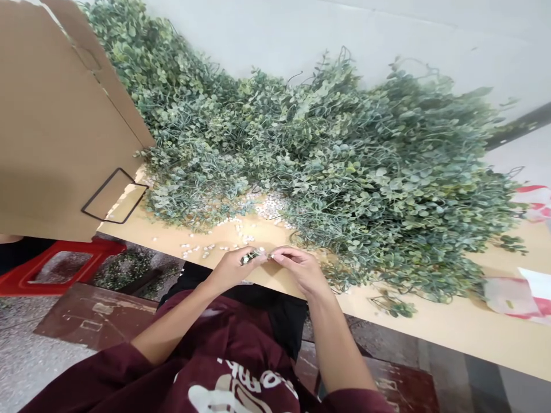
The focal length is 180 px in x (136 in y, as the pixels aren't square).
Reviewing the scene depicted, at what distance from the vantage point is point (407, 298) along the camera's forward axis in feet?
1.506

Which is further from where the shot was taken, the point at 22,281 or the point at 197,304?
the point at 22,281

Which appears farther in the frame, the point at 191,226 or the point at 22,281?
the point at 22,281

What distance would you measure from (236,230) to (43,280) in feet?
4.583

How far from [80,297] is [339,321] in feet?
2.274

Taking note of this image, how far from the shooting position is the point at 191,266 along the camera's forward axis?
51.2 centimetres

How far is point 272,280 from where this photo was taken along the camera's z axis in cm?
40.1

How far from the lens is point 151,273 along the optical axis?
2.966 ft

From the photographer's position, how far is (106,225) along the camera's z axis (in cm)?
35.8

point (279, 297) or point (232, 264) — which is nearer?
point (232, 264)

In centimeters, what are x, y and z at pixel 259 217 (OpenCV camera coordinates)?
(-4.5, 3.9, 46.8)

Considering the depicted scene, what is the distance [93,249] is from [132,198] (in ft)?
2.216

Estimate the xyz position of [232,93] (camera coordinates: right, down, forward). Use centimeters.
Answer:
(-11.6, -39.7, 47.1)

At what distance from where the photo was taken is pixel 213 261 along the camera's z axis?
38.0 cm

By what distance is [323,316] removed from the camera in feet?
1.154

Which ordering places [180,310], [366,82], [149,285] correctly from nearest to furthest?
[180,310] < [366,82] < [149,285]

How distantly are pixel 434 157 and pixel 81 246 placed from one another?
3.964ft

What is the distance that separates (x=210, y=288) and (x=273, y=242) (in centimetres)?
19.2

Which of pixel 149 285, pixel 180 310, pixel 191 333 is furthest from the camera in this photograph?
pixel 149 285

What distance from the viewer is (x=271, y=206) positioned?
49.0cm

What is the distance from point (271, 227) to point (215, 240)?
0.143 meters

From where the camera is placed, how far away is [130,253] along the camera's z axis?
3.119 ft

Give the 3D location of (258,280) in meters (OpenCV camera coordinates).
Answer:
(-0.039, 0.210, 0.390)
